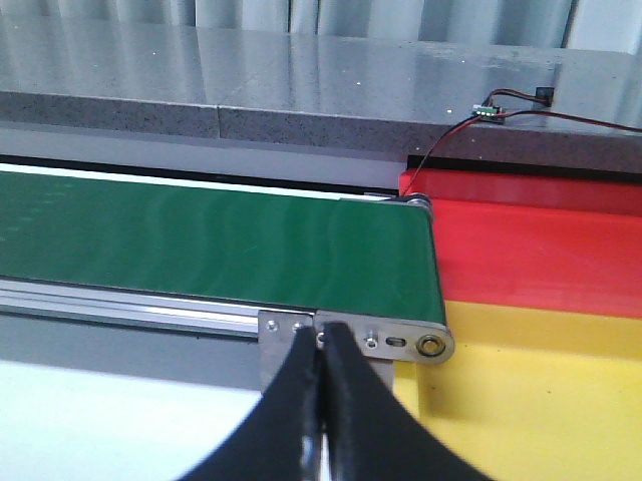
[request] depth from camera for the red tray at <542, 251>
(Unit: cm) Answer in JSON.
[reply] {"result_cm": 48.6}
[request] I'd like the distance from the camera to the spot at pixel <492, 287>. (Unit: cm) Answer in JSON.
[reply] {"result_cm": 43.1}
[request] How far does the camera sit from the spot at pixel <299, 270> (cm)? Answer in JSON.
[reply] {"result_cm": 32.5}
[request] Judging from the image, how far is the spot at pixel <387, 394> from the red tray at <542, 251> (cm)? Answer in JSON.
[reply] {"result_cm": 45.4}
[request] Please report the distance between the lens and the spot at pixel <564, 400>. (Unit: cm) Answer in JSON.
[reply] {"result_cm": 32.3}
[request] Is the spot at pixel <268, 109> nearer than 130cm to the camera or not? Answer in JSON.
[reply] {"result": true}
